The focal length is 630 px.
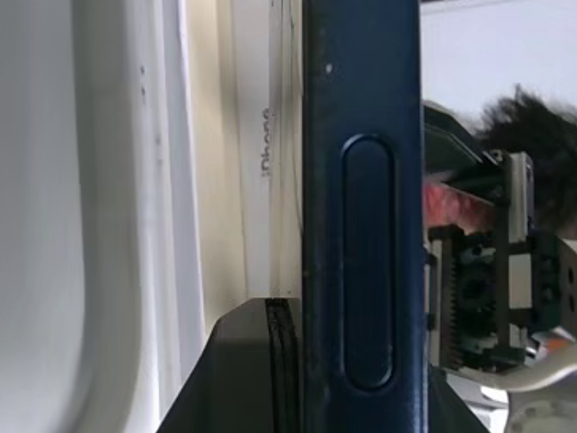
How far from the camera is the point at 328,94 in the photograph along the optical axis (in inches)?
2.36

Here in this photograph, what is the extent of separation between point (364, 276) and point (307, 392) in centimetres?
1.2

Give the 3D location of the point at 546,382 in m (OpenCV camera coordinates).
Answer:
(0.092, 0.060, 0.225)

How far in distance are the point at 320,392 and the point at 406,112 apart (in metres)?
0.027

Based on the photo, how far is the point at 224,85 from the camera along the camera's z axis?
0.303 m

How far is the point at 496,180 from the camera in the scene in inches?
9.10

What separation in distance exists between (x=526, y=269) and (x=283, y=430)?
0.170 metres

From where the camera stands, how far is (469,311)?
0.226 meters

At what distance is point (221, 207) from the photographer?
29.1cm

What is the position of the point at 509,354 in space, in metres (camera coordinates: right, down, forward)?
(0.074, 0.046, 0.211)

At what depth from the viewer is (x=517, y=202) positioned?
226 millimetres

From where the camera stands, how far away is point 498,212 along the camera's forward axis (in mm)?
230

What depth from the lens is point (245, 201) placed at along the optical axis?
32.2 cm

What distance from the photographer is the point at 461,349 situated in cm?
22.6

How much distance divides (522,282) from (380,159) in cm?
17.2

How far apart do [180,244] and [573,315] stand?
13.4 cm

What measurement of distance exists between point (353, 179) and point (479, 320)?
0.589 feet

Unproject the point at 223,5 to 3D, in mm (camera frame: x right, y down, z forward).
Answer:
(-32, -103, 311)
